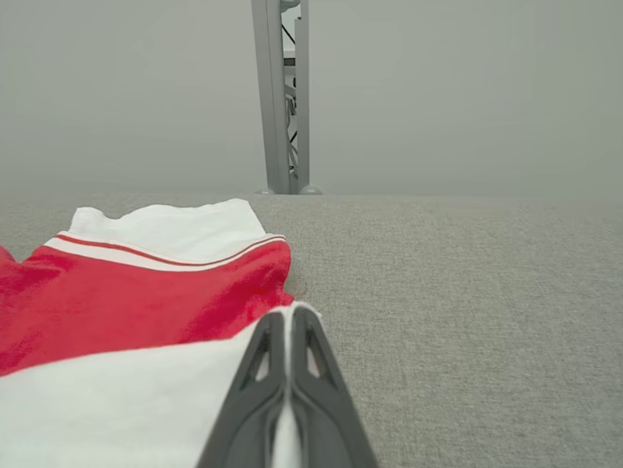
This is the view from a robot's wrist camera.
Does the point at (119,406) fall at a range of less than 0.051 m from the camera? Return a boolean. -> False
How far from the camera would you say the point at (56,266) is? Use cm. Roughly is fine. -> 25
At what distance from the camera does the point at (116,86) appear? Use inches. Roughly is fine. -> 23
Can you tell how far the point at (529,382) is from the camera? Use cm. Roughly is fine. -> 20
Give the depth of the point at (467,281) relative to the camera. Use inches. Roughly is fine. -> 10
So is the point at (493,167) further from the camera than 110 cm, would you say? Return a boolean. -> False
